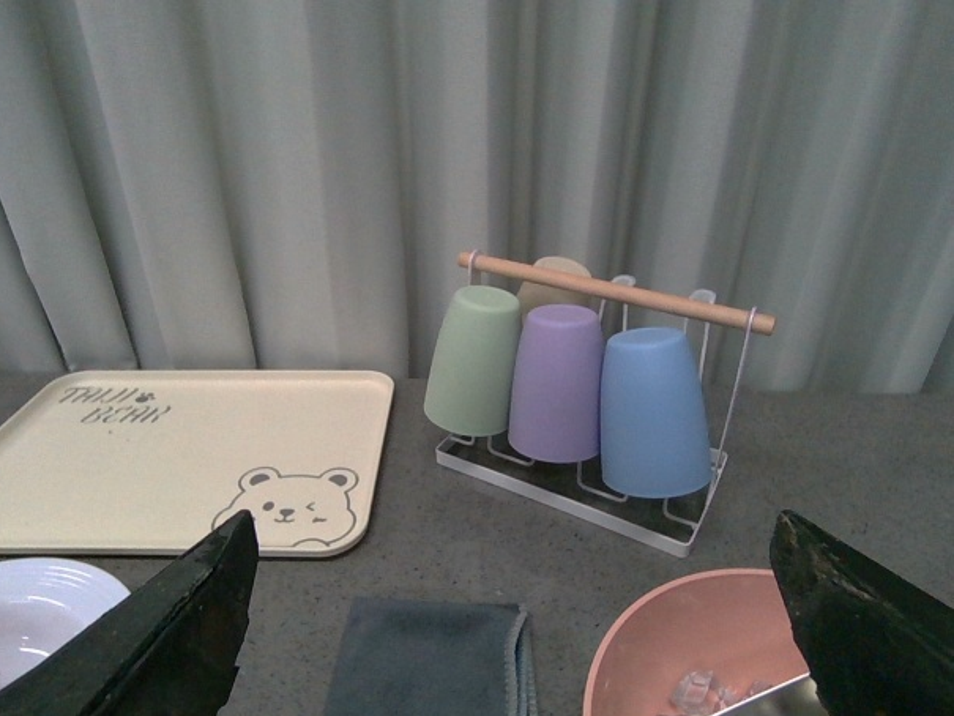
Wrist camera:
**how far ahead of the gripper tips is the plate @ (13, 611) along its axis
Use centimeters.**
20.5 cm.

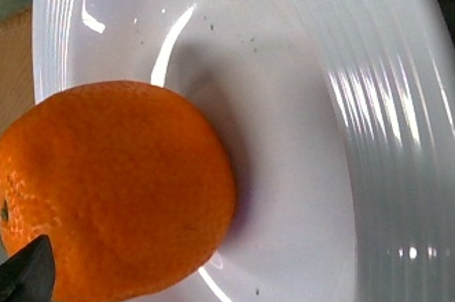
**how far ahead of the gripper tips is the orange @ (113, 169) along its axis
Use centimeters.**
4.6 cm.

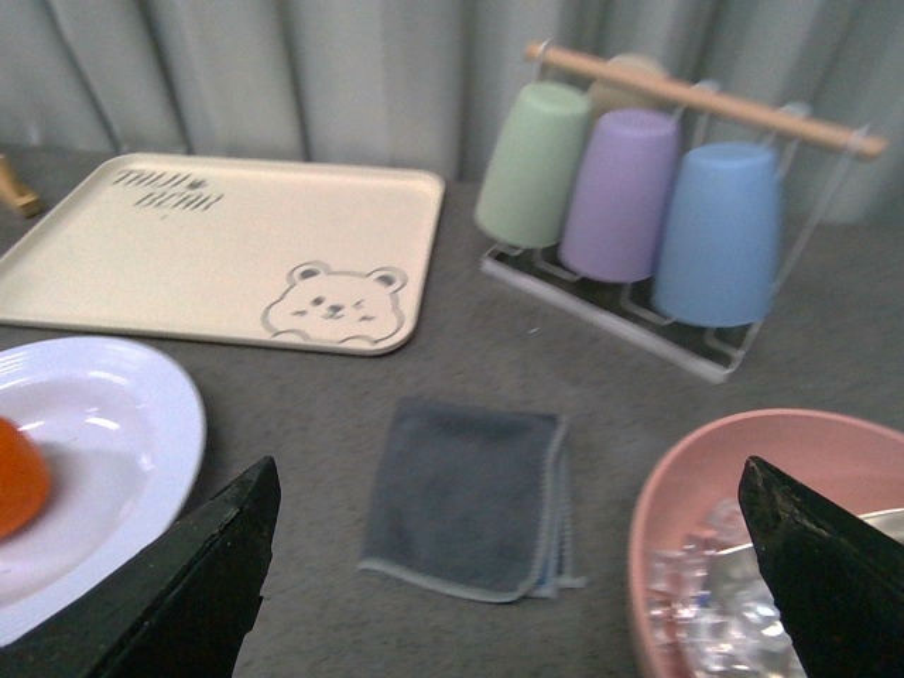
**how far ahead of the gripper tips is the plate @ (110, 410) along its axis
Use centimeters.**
24.0 cm.

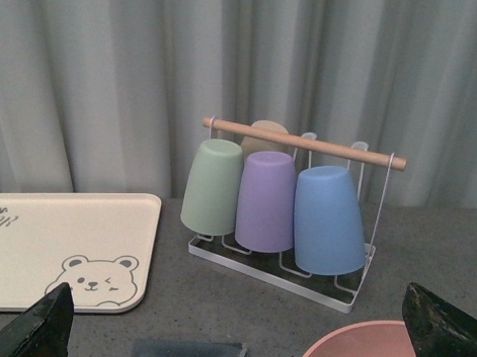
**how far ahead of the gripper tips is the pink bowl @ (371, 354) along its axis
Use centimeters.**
15.4 cm.

